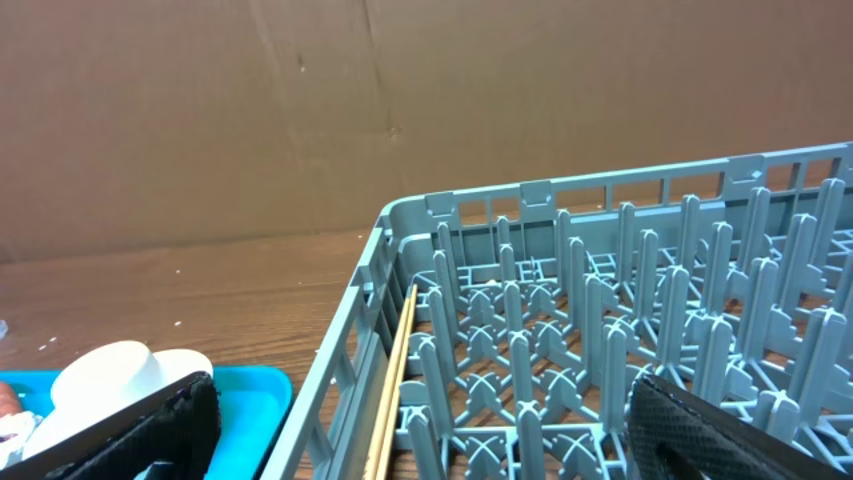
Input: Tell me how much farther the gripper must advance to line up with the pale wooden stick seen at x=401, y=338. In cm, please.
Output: 21.5 centimeters.
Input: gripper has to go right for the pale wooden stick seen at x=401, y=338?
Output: Nope.
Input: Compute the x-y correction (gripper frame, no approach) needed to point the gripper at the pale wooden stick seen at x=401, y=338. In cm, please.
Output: 1.8 centimeters left / 14.9 centimeters down.
